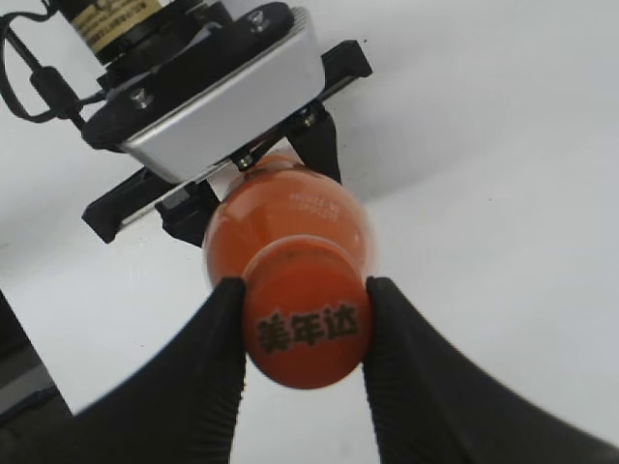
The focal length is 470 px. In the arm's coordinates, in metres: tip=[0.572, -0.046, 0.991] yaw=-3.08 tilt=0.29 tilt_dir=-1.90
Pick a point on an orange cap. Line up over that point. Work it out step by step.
Orange cap: at (307, 333)
Spot straight below the gripper: (307, 313)
Error right in the picture ~ -0.003 m
Error up in the picture ~ 0.003 m
Picture right, in the arm's axes = (cos(yaw), sin(yaw)) = (cos(-3.08), sin(-3.08)) = (-0.998, -0.062)
Picture up, in the arm's axes = (-sin(yaw), cos(yaw)) = (0.062, -0.998)
Move = error right * picture right + error up * picture up = -0.003 * (-0.998, -0.062) + 0.003 * (0.062, -0.998) = (0.003, -0.003) m
Target = tip + move = (0.572, -0.046) + (0.003, -0.003) = (0.575, -0.049) m
Distance to move = sqrt(0.003**2 + (-0.003)**2) = 0.004 m
Lined up to begin with (within 0.02 m)? 0.004 < 0.02, so yes
